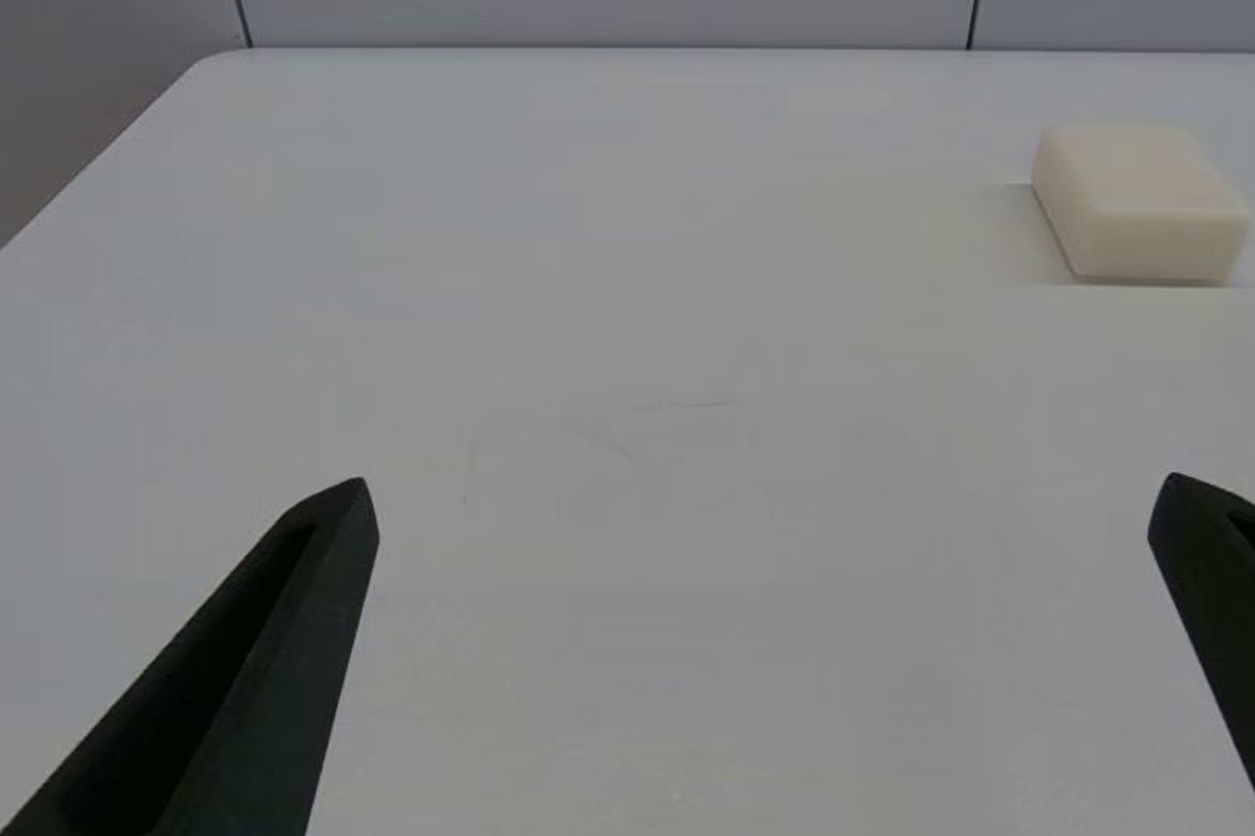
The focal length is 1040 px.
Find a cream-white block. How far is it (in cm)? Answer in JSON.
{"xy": [1142, 204], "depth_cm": 37.1}
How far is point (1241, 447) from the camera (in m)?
0.313
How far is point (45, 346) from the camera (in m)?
0.352
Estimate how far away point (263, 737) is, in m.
0.085
